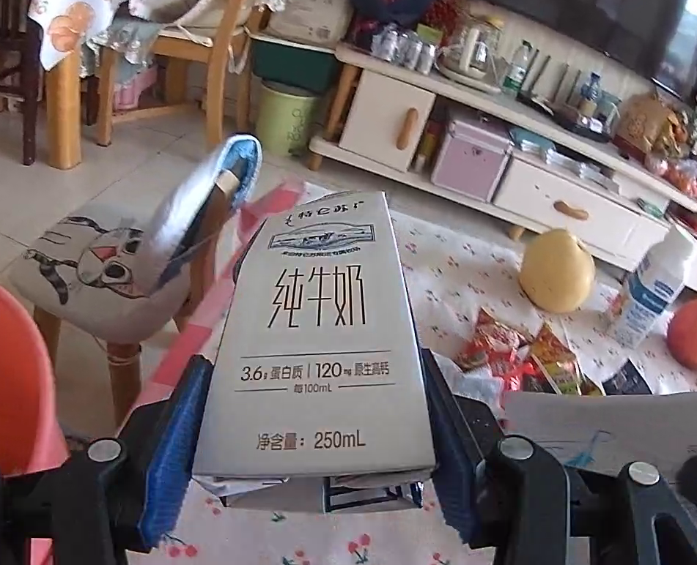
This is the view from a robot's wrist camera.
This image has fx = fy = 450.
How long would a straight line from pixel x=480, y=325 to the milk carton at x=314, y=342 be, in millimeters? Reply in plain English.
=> In the real scene, pixel x=480, y=325 and the milk carton at x=314, y=342 are separated by 260 millimeters, point to point.
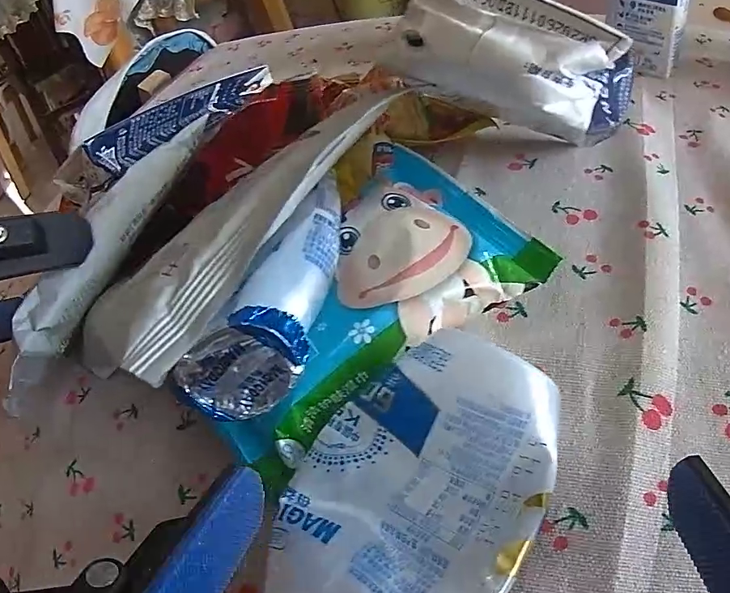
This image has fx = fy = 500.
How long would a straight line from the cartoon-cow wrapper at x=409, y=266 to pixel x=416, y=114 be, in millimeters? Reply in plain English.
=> In the real scene, the cartoon-cow wrapper at x=409, y=266 and pixel x=416, y=114 are separated by 105 millimeters, point to point.
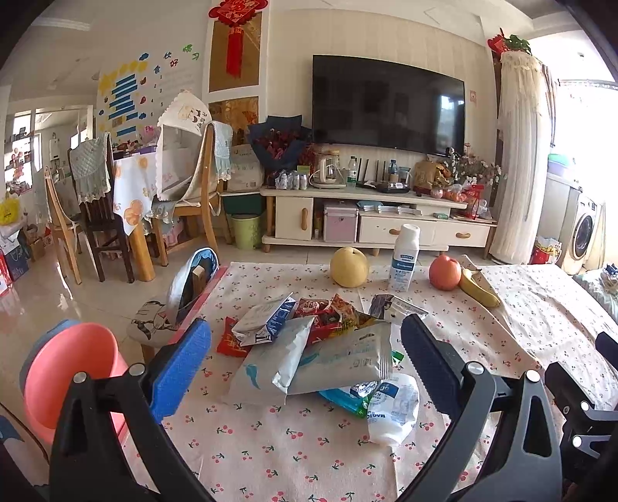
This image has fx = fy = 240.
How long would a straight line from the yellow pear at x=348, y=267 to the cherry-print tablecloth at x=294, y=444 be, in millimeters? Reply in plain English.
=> In the real scene, the yellow pear at x=348, y=267 and the cherry-print tablecloth at x=294, y=444 are separated by 331 millimeters, point to point.
